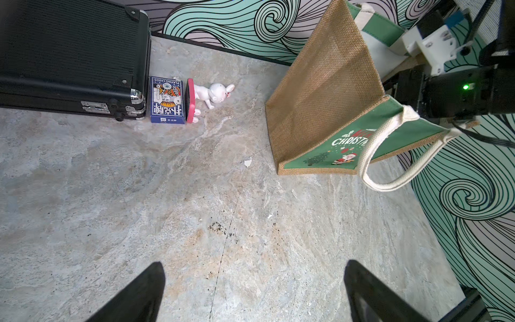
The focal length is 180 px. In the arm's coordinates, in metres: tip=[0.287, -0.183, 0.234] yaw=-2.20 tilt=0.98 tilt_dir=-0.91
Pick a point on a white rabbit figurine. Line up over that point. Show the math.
White rabbit figurine: at (213, 94)
Going straight down, the gripper lands at: (199, 262)
Error right in the image ≈ -0.013 m (measured in the arm's xy plane; from this camera angle, the point appears right of the landing spot)
Error up in the image ≈ 0.290 m
Image right, in the arm's axes = (cos(yaw), sin(yaw)) = (cos(-2.20), sin(-2.20)) = (-0.589, -0.808)
Image up, in the arm's axes = (-sin(yaw), cos(yaw)) = (0.808, -0.589)
Move = error right × image right + error up × image up = -0.013 × (-0.589, -0.808) + 0.290 × (0.808, -0.589) = (0.242, -0.160) m
Target = tip + move = (0.287, -0.183) + (0.242, -0.160) = (0.529, -0.343) m
Distance to move = √(0.242² + (-0.160)²) = 0.290 m
Lined up before the move (within 0.02 m)? 0.290 ≥ 0.02, so no
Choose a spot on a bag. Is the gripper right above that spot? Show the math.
Bag: at (338, 126)
Going straight down, the gripper lands at: (199, 262)
Error right in the image ≈ 0.155 m
Error up in the image ≈ 0.165 m
Image right, in the arm's axes = (cos(yaw), sin(yaw)) = (cos(-2.20), sin(-2.20)) = (-0.589, -0.808)
Image up, in the arm's axes = (-sin(yaw), cos(yaw)) = (0.808, -0.589)
Move = error right × image right + error up × image up = 0.155 × (-0.589, -0.808) + 0.165 × (0.808, -0.589) = (0.042, -0.222) m
Target = tip + move = (0.287, -0.183) + (0.042, -0.222) = (0.329, -0.405) m
Distance to move = √(0.042² + (-0.222)²) = 0.226 m
Lined up (within 0.02 m)? 0.226 ≥ 0.02, so no
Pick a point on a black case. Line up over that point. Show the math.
Black case: at (76, 46)
Going straight down, the gripper lands at: (199, 262)
Error right in the image ≈ -0.225 m
Error up in the image ≈ 0.277 m
Image right, in the arm's axes = (cos(yaw), sin(yaw)) = (cos(-2.20), sin(-2.20)) = (-0.589, -0.808)
Image up, in the arm's axes = (-sin(yaw), cos(yaw)) = (0.808, -0.589)
Move = error right × image right + error up × image up = -0.225 × (-0.589, -0.808) + 0.277 × (0.808, -0.589) = (0.356, 0.019) m
Target = tip + move = (0.287, -0.183) + (0.356, 0.019) = (0.643, -0.164) m
Distance to move = √(0.356² + 0.019²) = 0.357 m
Lined up before the move (within 0.02 m)? 0.357 ≥ 0.02, so no
